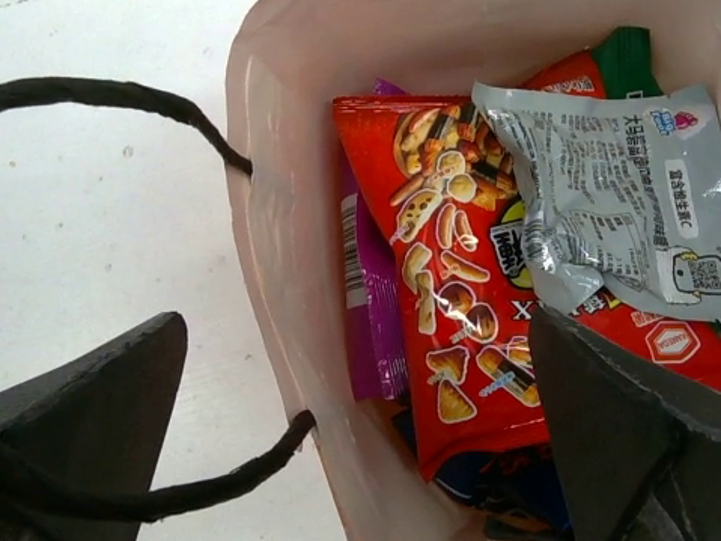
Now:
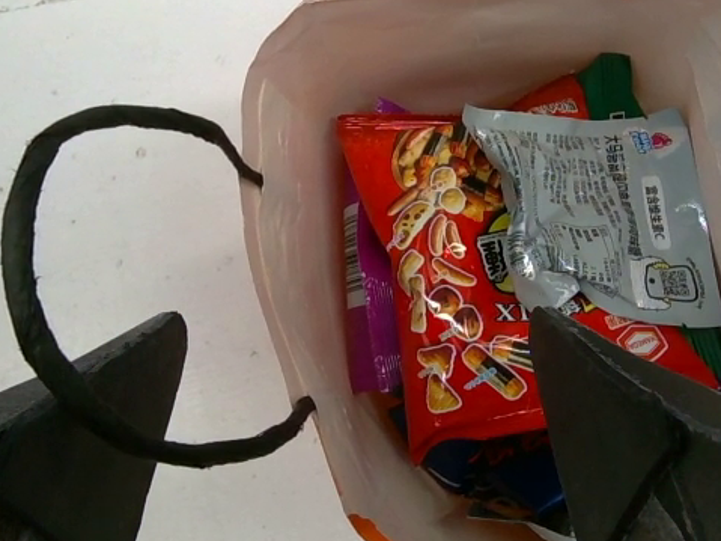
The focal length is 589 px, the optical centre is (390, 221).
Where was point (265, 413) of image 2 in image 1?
[262, 419]
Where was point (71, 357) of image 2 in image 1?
[64, 361]
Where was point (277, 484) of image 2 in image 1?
[275, 493]
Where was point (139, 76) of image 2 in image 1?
[125, 71]
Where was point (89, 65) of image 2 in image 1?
[73, 62]
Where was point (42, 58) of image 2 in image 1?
[26, 56]
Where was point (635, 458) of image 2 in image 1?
on the gripper
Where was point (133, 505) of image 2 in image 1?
on the gripper
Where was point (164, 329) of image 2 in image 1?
on the gripper
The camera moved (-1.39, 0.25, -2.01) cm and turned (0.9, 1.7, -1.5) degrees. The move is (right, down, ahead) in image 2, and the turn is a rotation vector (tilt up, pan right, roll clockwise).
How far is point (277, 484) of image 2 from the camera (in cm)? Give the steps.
In image 1: (275, 493)
Lens distortion: small
Without the rotation = (275, 493) rotated by (-0.9, -1.7, 1.5) degrees = (248, 503)
Parallax in x = 248 - 277 = -29 px
Pixels from centre = 248 - 390 = -142 px
Depth = (focal length * move right - pixels from centre * move ahead) / parallax = (589 * (-1.39) - (-142) * (-2.01)) / (-29) = (-818.71 - 285.42) / (-29) = -1104.13 / (-29) = 38.1 cm
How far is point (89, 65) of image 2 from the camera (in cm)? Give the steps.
In image 1: (73, 62)
Lens distortion: small
Without the rotation = (73, 62) rotated by (-0.9, -1.7, 1.5) degrees = (56, 61)
Parallax in x = 56 - 89 = -33 px
Pixels from centre = 56 - 390 = -334 px
Depth = (focal length * move right - pixels from centre * move ahead) / parallax = (589 * (-1.39) - (-334) * (-2.01)) / (-33) = (-818.71 - 671.34) / (-33) = -1490.05 / (-33) = 45.2 cm
